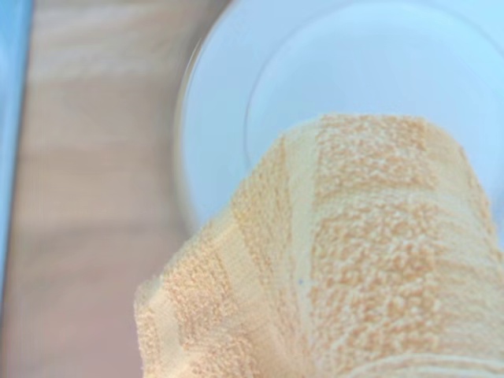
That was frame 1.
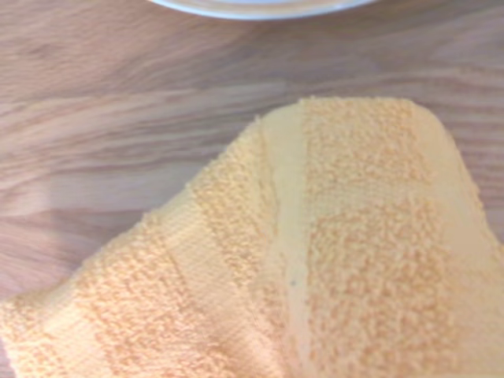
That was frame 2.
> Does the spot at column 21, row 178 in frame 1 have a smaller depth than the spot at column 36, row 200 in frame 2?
No
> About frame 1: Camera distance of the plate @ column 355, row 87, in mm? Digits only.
299
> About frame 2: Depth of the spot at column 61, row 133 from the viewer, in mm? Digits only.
212
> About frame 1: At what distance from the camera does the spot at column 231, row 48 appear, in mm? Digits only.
300
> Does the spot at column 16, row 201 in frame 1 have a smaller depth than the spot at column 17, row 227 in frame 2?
No
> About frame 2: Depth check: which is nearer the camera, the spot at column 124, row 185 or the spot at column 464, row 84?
spot at column 464, row 84
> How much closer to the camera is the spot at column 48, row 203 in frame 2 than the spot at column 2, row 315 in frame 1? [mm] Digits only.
88
